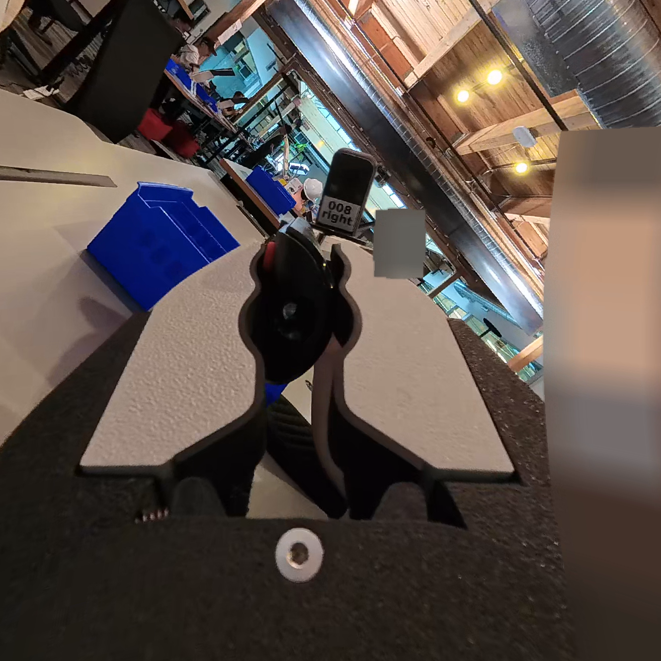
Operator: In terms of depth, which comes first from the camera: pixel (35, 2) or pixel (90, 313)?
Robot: pixel (90, 313)
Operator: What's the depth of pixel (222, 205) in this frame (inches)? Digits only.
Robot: 57.8
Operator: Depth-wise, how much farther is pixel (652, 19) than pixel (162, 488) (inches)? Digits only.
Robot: 98.3
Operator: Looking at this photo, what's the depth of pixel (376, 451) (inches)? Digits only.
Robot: 2.8
